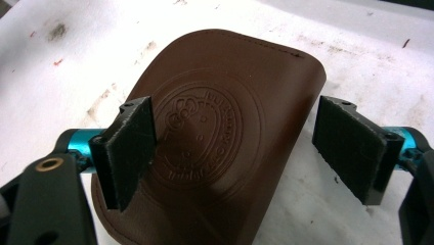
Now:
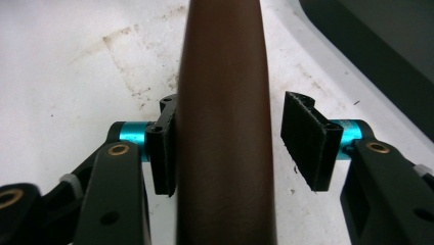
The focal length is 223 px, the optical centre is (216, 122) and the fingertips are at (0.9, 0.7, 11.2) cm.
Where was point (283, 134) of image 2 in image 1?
[315, 140]
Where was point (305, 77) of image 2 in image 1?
[315, 46]
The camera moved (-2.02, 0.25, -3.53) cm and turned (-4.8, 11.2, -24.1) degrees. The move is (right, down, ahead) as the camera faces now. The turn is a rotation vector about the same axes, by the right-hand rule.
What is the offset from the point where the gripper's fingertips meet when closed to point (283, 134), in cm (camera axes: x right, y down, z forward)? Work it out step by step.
Same point in image 1: (315, 140)
Lens distortion: small
Corrected for the turn = (315, 140) rotated by (4.8, -11.2, 24.1) degrees = (256, 149)
Parallax in x = 256 - 283 = -27 px
Pixels from centre = 256 - 216 = 40 px
Depth = (focal length * move right - pixels from centre * move ahead) / parallax = (223 * (-2.02) - 40 * (-3.53)) / (-27) = (-450.46 - (-141.2)) / (-27) = -309.26 / (-27) = 11.5 cm
Right of the camera = (x - centre x) * depth / focal length = (283 - 216) * 11.5 / 223 = 3.5 cm
Down from the camera = (y - centre y) * depth / focal length = (134 - 122) * 11.5 / 223 = 0.6 cm
From the fingertips = (right, down, depth) - fingertips = (3.5, 0.6, 11.5) - (0.9, 0.7, 11.2) = (2.6, -0.1, 0.3) cm
Would the fingertips close on that exact spot? maybe
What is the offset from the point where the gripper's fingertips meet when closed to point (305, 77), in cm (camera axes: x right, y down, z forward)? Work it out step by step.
Same point in image 1: (315, 46)
Lens distortion: small
Corrected for the turn = (315, 46) rotated by (4.8, -11.2, 24.1) degrees = (294, 68)
Parallax in x = 294 - 305 = -11 px
Pixels from centre = 294 - 216 = 78 px
Depth = (focal length * move right - pixels from centre * move ahead) / parallax = (223 * (-2.02) - 78 * (-3.53)) / (-11) = (-450.46 - (-275.34)) / (-11) = -175.12 / (-11) = 15.9 cm
Right of the camera = (x - centre x) * depth / focal length = (305 - 216) * 15.9 / 223 = 6.3 cm
Down from the camera = (y - centre y) * depth / focal length = (77 - 122) * 15.9 / 223 = -3.2 cm
From the fingertips = (right, down, depth) - fingertips = (6.3, -3.2, 15.9) - (0.9, 0.7, 11.2) = (5.4, -3.9, 4.7) cm
Would the fingertips close on that exact spot? no
